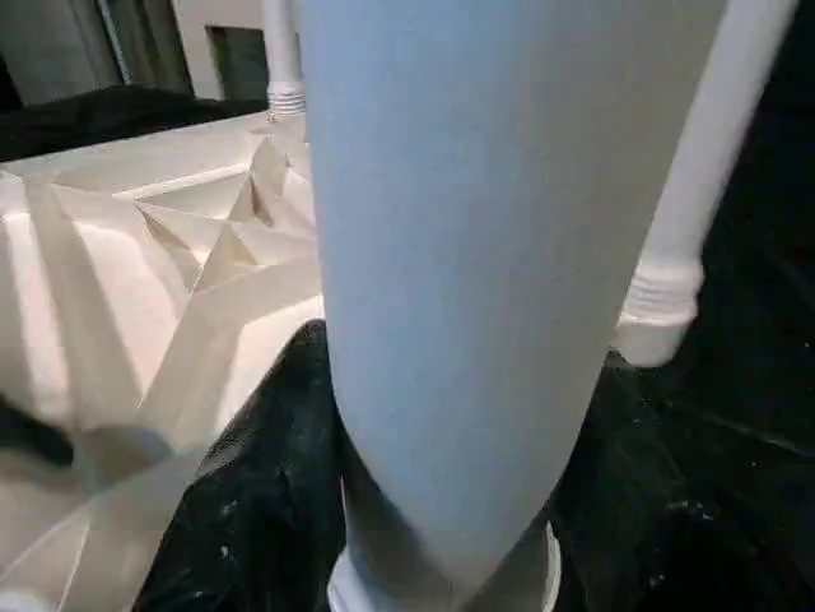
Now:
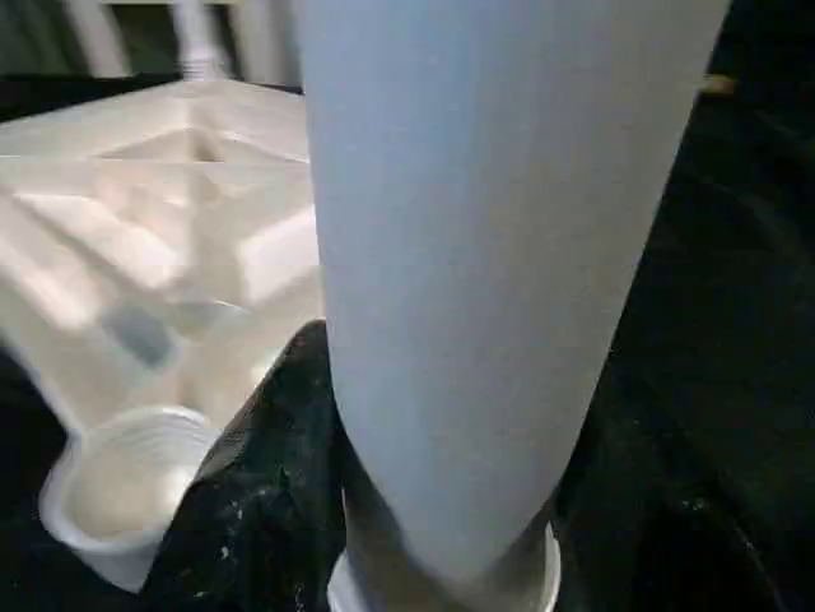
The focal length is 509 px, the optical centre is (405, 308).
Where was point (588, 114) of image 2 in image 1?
out of view
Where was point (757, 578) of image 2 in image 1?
on the gripper
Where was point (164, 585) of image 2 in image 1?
on the gripper
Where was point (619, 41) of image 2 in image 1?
out of view
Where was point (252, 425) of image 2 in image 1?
on the gripper
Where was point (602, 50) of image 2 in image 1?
out of view
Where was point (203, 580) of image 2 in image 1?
on the gripper
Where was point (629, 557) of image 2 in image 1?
on the gripper
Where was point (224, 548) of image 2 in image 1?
on the gripper
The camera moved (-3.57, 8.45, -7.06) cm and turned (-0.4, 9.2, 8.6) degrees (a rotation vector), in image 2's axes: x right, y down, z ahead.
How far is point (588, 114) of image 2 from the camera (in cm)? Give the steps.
Same point in image 1: out of view, so can't triangulate
Depth by eye ≈ 4.3 cm
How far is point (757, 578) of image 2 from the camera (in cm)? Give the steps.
Same point in image 1: it moves with the camera, so can't triangulate
Depth by eye ≈ 5.0 cm
